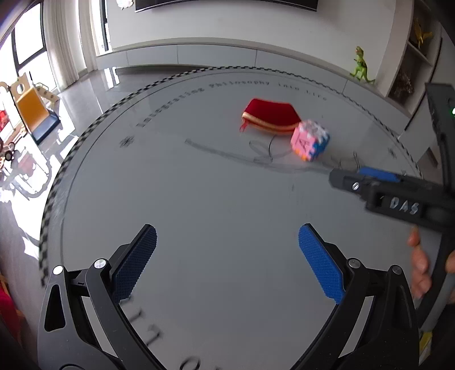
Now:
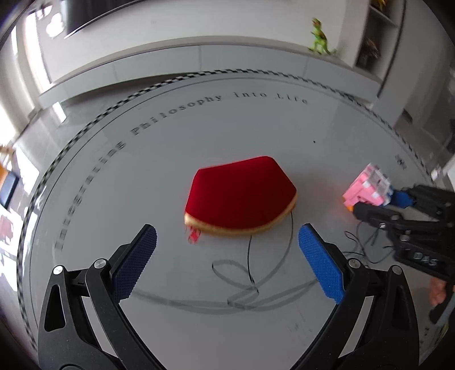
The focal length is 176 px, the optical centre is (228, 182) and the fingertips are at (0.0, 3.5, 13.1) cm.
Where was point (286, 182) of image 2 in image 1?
[298, 117]
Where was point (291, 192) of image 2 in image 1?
[300, 121]
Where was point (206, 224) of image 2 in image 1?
[256, 118]
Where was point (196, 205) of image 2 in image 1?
[252, 110]
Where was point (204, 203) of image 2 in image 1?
[256, 110]
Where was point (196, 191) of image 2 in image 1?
[252, 105]
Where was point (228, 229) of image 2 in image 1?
[268, 123]
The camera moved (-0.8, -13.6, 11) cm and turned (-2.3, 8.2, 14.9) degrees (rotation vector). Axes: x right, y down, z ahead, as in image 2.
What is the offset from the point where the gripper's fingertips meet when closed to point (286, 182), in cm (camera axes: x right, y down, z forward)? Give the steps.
Match in image 1: (298, 117)
Lens distortion: too large to triangulate
Depth by eye ≈ 14.9 cm
Right of the camera ≈ 5.1 cm
Down from the camera ≈ 0.0 cm
Offset = (right, down, depth) − fingertips = (5.1, 0.0, 14.9) − (0.0, 3.5, 13.1) = (5.1, -3.5, 1.8) cm
Would closing now pinch that exact spot? no
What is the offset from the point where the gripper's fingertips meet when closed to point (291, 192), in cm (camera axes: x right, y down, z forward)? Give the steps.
Match in image 1: (300, 121)
Lens distortion: too large to triangulate
Depth by eye ≈ 14.5 cm
Right of the camera ≈ 5.4 cm
Down from the camera ≈ 0.9 cm
Offset = (right, down, depth) − fingertips = (5.4, 0.9, 14.5) − (0.0, 3.5, 13.1) = (5.4, -2.6, 1.4) cm
Would closing now pinch that exact spot? no
